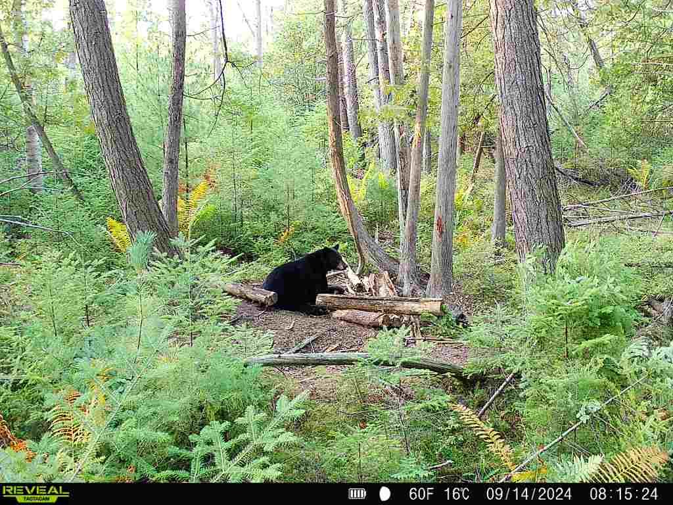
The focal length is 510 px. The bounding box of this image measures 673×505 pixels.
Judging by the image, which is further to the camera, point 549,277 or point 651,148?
point 651,148

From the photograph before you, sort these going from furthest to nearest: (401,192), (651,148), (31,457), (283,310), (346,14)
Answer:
1. (346,14)
2. (651,148)
3. (401,192)
4. (283,310)
5. (31,457)

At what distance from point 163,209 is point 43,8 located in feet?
17.5

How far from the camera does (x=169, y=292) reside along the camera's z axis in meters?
4.42

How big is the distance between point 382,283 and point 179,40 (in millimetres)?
5270

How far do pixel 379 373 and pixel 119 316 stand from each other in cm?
247

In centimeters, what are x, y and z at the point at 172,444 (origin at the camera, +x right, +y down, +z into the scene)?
(-116, 136, 360)

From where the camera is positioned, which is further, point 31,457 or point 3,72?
point 3,72

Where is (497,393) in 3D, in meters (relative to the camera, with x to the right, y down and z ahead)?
(1.40, 1.22, 4.42)

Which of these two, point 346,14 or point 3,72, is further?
point 346,14

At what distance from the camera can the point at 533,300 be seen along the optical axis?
3.81 metres

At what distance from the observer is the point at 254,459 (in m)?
3.45

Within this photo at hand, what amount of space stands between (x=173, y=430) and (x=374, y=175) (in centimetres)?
1073

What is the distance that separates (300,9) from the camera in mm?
32094

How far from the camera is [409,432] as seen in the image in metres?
4.27

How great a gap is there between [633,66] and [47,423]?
9.43 m

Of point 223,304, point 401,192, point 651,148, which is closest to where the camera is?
point 223,304

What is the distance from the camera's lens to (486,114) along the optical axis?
11227mm

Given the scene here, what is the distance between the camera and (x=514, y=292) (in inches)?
196

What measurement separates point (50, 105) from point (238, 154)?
12.7ft

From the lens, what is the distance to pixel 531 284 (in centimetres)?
427

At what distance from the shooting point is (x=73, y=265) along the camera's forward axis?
479 cm

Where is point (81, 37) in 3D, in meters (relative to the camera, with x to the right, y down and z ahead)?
(-3.15, -2.65, 6.28)
